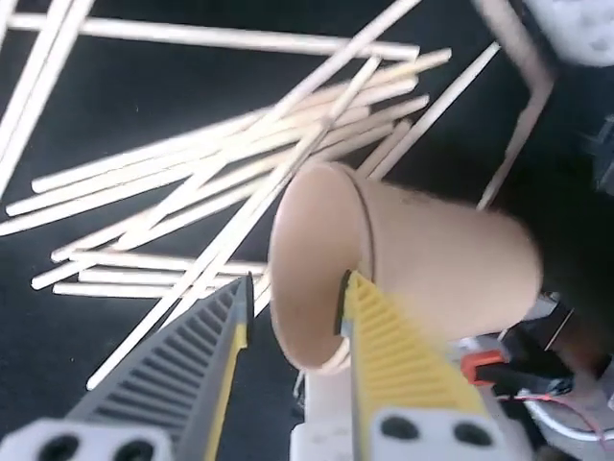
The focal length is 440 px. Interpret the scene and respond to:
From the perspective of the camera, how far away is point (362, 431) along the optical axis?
80mm

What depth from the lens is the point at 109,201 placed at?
0.701 feet

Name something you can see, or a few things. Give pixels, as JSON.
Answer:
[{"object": "toppled paper cup", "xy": [432, 258]}]

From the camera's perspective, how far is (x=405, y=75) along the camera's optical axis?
0.634 ft

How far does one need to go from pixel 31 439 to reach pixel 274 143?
0.155m

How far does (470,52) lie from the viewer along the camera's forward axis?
18.6 centimetres

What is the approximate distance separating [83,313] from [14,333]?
0.044 metres

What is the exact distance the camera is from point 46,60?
19.1 centimetres

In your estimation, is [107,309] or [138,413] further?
[107,309]

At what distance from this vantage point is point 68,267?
0.227m

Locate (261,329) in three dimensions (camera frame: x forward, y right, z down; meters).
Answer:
(0.239, -0.019, 0.058)

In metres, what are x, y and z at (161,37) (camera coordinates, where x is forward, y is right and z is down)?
(0.186, -0.057, -0.079)

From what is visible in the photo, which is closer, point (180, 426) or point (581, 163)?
point (180, 426)

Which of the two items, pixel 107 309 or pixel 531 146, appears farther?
pixel 107 309

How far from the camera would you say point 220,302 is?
11.7 centimetres

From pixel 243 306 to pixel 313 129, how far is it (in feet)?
0.351

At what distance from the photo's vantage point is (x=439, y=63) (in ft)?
0.621
